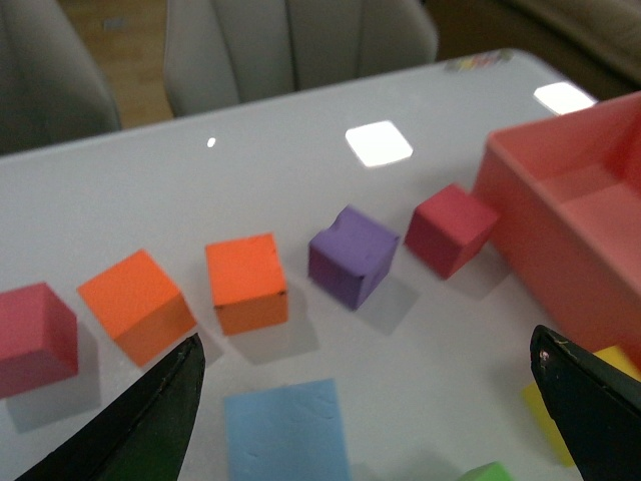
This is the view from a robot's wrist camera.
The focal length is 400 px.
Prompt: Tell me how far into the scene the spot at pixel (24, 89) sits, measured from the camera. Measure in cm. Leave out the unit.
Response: 56.9

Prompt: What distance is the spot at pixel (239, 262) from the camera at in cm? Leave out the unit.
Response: 33.0

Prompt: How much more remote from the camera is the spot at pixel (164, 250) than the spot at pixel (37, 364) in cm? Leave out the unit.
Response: 11.0

